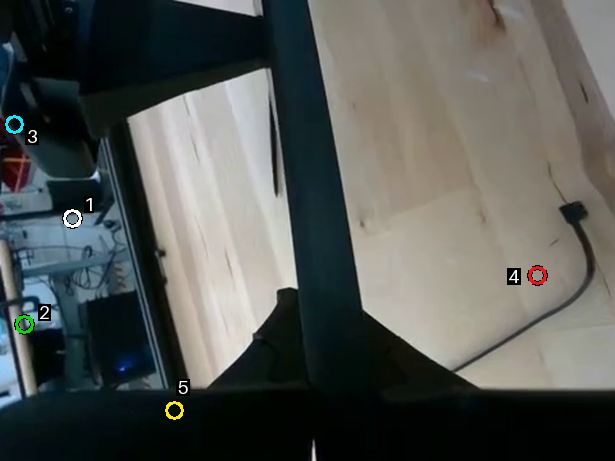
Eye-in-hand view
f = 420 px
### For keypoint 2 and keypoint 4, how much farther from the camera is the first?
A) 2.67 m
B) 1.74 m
B

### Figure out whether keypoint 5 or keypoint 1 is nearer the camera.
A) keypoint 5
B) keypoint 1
A

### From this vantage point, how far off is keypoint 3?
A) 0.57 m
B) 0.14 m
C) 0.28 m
B

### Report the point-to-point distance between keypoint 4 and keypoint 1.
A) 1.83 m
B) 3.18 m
B

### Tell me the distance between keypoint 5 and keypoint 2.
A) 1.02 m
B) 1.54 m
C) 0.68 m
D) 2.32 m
D

